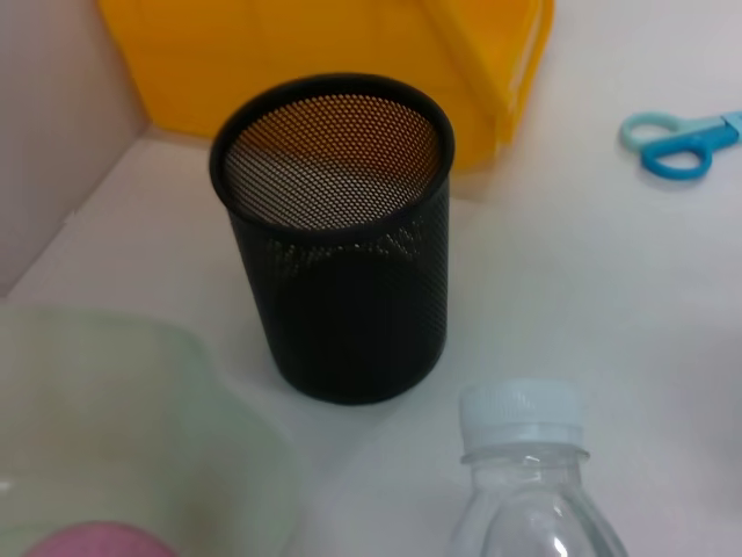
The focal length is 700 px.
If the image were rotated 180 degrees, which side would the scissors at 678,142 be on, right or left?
left
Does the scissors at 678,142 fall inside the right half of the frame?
yes
